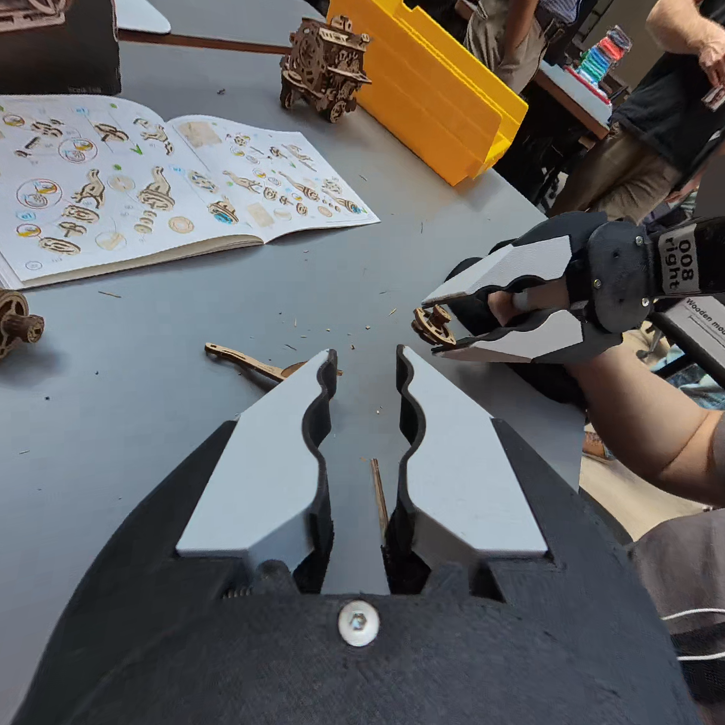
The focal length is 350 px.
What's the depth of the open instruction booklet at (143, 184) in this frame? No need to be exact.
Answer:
0.24 m
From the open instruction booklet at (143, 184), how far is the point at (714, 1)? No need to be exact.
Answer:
1.92 m
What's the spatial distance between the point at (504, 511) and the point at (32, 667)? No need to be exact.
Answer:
0.16 m
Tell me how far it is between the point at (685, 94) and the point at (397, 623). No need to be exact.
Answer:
1.90 m
